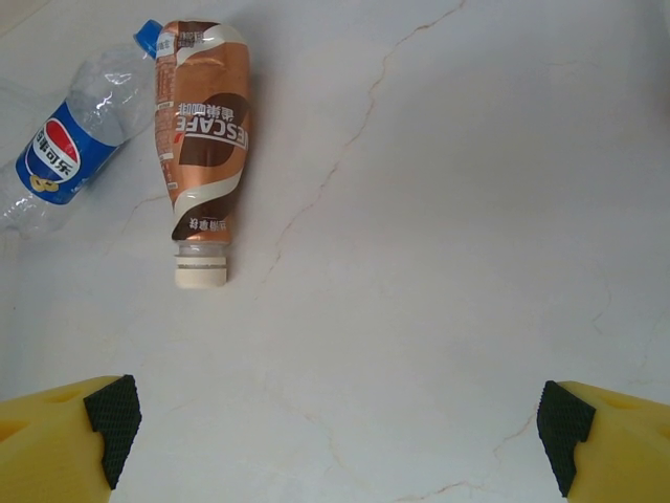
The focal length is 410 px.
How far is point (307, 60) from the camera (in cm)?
27.6
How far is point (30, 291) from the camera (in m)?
0.40
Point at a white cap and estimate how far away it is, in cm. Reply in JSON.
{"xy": [196, 271], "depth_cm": 25.5}
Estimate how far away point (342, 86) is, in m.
0.26
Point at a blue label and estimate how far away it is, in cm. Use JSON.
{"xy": [61, 157], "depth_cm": 32.4}
